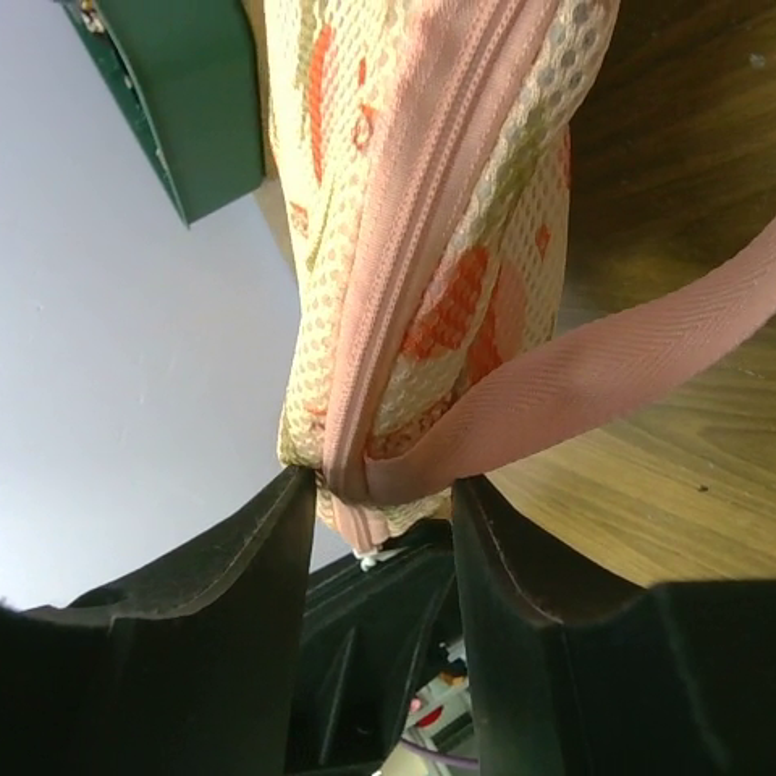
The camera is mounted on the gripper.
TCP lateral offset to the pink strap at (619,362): 50 millimetres right
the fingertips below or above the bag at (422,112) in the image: below
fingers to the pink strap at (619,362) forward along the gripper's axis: 7 millimetres
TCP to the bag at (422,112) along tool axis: 13 millimetres
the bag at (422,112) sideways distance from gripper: 9 millimetres right
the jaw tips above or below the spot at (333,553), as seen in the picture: above
